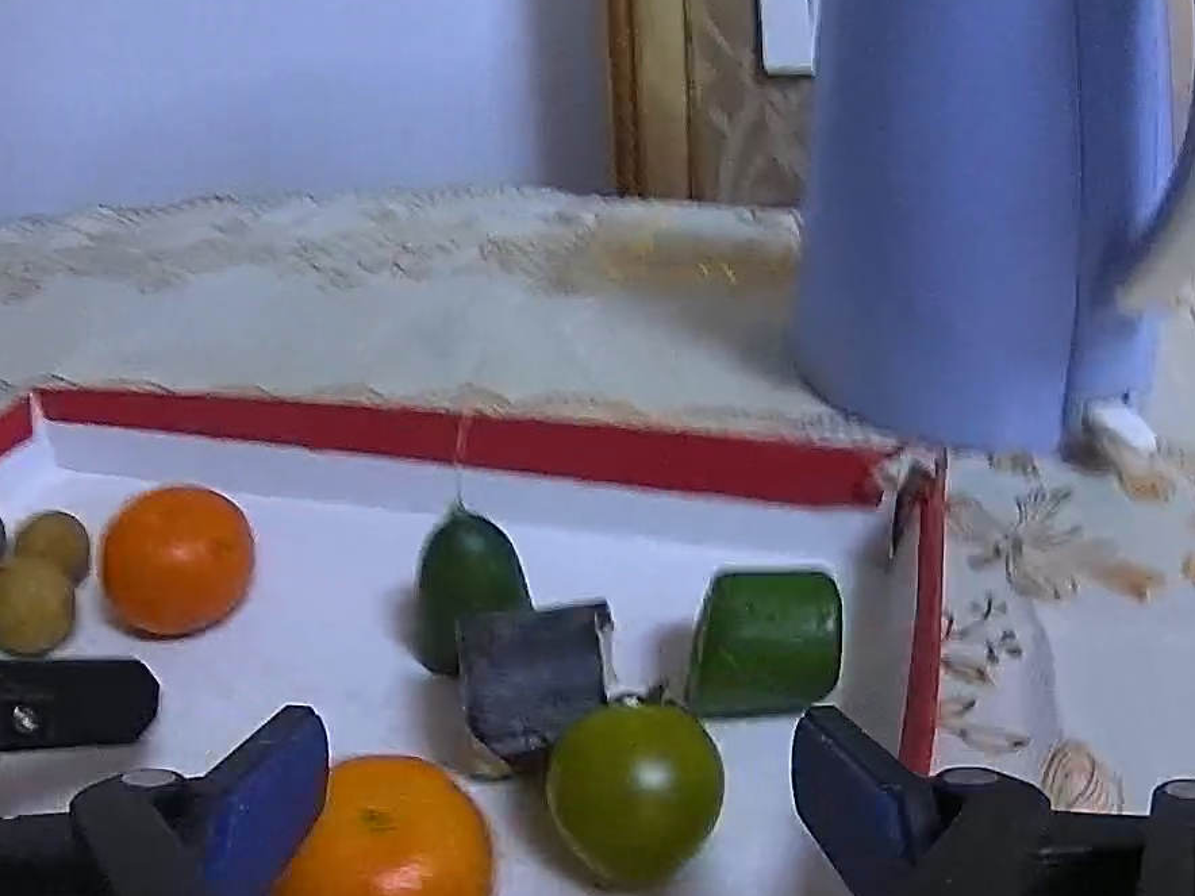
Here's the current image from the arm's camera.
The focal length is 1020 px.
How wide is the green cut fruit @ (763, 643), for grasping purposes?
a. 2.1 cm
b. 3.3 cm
b.
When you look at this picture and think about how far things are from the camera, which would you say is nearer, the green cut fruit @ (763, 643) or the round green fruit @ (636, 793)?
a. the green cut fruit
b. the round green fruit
b.
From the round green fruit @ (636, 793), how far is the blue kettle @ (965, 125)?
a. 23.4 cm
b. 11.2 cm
a.
